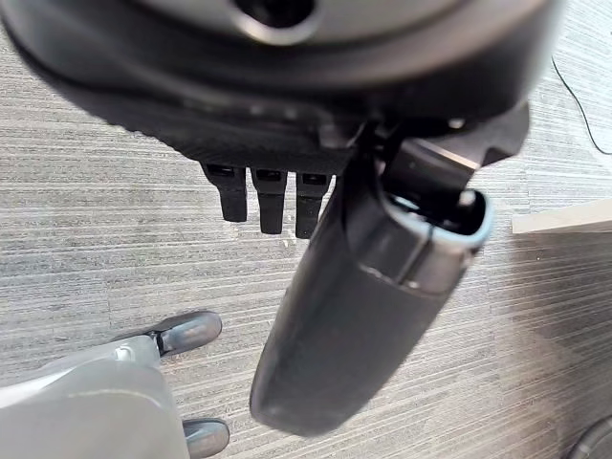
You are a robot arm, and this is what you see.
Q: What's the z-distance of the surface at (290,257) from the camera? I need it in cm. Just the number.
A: 69.5
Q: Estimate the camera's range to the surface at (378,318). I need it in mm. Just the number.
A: 64
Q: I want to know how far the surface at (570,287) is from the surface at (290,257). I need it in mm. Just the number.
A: 1029
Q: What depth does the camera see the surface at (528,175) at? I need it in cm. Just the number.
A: 103.2
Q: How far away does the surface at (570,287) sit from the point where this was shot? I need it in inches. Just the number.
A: 40.6
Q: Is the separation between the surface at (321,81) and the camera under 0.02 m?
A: no
